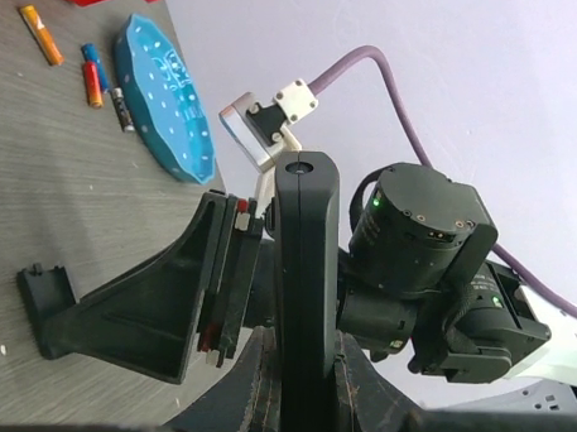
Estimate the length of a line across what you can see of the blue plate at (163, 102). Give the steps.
Actual size: about 18.5 cm
Opposite edges: (131, 15), (192, 180)
Size in pixels = sqrt((192 - 131)^2 + (180 - 15)^2) = 176 px
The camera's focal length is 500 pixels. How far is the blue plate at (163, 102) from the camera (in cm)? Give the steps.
Distance = focal length * actual size / size in pixels = 500 * 18.5 / 176 = 52.6 cm
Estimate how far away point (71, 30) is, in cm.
43.7
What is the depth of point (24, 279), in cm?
29.3
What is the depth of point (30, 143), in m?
0.338
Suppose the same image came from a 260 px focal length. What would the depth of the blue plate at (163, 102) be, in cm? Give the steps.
Distance = focal length * actual size / size in pixels = 260 * 18.5 / 176 = 27.3 cm
